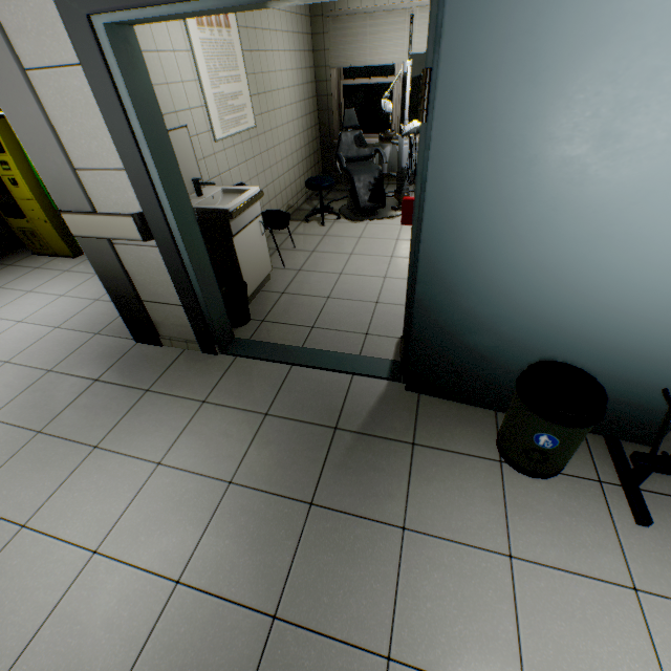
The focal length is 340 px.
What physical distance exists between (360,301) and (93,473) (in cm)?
246

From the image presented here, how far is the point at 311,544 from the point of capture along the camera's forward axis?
1.68m

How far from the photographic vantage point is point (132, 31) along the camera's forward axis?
1.69m

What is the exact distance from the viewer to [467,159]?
4.57 feet

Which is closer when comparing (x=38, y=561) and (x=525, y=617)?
(x=525, y=617)

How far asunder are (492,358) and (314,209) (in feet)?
13.4

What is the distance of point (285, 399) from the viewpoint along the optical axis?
7.93 feet

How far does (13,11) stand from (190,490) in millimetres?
2584

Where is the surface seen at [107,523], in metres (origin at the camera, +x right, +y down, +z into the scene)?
(-1.24, 1.02, 1.82)

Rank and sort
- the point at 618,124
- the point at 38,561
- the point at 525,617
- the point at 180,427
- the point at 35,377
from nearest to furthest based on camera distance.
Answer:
the point at 618,124, the point at 525,617, the point at 38,561, the point at 180,427, the point at 35,377

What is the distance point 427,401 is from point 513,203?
4.47 ft

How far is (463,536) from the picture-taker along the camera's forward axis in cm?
167

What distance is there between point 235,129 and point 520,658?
15.2 feet

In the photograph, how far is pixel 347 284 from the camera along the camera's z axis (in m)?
3.60

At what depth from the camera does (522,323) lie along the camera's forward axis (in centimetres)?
175

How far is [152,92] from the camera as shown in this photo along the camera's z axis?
1.84 metres

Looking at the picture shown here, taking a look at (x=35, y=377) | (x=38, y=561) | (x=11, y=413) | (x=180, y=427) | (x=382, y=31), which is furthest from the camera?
(x=382, y=31)

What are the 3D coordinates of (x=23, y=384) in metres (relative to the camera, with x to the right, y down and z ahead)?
(-2.52, 0.39, 2.71)

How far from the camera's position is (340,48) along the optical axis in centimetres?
527

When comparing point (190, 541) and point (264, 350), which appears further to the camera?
point (264, 350)

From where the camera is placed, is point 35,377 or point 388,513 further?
point 35,377

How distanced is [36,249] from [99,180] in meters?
3.73

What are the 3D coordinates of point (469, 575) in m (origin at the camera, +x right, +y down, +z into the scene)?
(0.62, 1.10, 1.54)
